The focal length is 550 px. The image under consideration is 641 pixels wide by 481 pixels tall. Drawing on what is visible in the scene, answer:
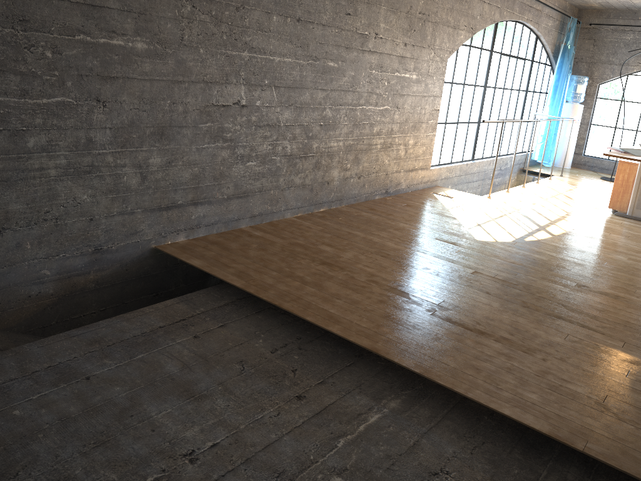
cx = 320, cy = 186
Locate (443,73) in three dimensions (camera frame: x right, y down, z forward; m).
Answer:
(1.28, -1.18, 5.74)

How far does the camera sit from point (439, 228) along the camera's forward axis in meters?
4.48

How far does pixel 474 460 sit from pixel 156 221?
218 cm

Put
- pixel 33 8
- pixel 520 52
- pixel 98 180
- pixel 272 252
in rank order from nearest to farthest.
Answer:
pixel 33 8
pixel 98 180
pixel 272 252
pixel 520 52

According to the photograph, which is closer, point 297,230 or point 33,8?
point 33,8

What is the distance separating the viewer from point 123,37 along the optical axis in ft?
9.42

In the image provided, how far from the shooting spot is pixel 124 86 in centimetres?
294

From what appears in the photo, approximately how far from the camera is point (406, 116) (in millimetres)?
5346

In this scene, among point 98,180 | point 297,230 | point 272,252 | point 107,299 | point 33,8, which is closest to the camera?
point 33,8

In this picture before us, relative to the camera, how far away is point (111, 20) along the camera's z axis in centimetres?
280

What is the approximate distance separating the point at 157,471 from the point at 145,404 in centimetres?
35

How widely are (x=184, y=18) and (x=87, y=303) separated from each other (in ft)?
5.52

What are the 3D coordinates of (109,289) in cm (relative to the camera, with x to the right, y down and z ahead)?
(-120, 58, 315)

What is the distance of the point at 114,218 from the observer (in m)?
3.07

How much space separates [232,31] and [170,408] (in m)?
2.28

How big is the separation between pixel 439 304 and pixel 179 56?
6.58 ft

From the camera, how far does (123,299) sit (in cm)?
324

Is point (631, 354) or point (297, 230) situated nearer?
point (631, 354)

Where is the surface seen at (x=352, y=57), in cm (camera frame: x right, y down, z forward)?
(25, -104, 445)

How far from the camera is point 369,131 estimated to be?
4.89 meters

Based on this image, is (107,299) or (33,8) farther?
(107,299)

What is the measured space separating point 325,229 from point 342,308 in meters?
1.34

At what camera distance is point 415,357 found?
2379 millimetres
